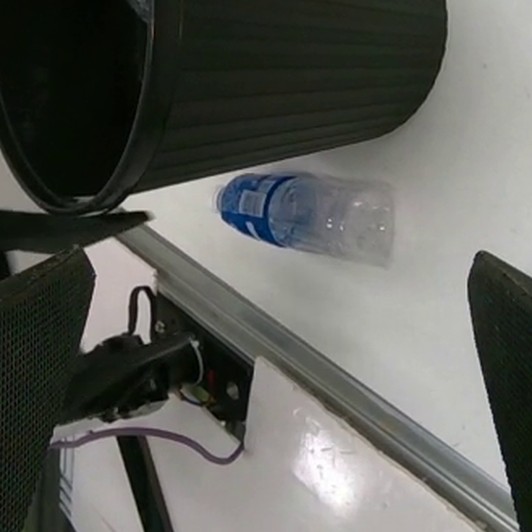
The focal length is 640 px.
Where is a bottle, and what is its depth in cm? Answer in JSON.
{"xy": [322, 215], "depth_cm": 59.4}
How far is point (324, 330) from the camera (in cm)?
61.6
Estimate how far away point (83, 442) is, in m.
1.045
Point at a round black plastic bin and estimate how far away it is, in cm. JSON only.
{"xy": [293, 39], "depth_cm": 35.3}
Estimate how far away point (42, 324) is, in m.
0.119
